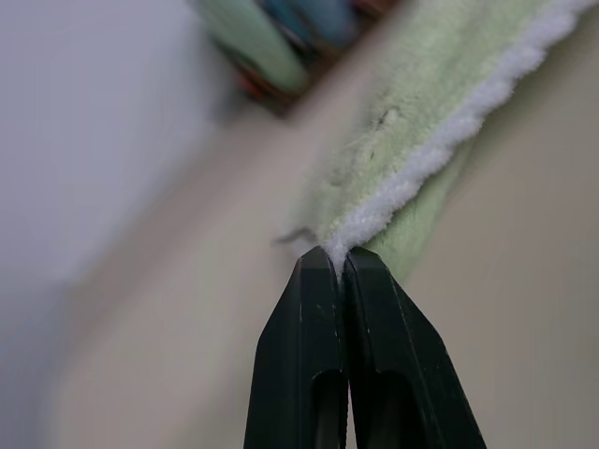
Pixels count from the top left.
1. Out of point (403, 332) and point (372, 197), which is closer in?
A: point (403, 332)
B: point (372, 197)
A
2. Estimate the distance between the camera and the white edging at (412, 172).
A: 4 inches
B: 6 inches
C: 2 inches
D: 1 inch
A
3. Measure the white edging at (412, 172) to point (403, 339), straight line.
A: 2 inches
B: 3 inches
A
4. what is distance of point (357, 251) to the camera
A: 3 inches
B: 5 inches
A
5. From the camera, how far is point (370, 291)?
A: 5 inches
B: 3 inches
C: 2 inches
B
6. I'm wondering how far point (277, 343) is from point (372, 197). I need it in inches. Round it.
2 inches.
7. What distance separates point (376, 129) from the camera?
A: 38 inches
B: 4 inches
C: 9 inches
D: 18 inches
B
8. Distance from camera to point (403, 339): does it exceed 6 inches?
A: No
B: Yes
A
